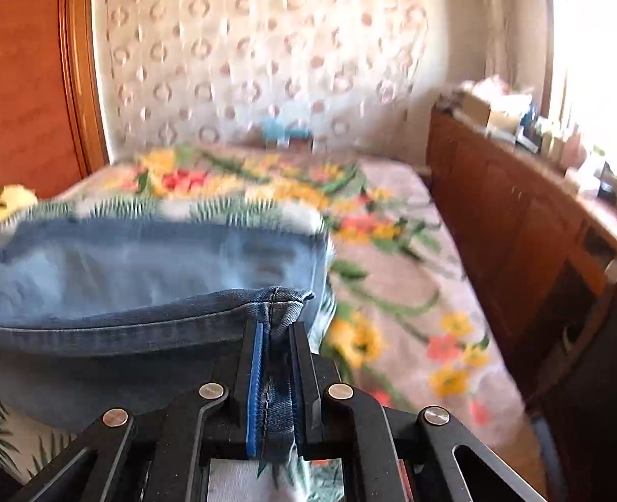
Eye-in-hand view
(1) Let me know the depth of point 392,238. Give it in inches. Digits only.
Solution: 35.5
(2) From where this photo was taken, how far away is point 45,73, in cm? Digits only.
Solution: 77.9
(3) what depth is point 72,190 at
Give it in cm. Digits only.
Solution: 99.2
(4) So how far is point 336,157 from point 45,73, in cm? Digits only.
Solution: 136.3
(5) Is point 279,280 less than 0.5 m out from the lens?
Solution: yes
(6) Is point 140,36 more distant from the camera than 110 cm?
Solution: yes
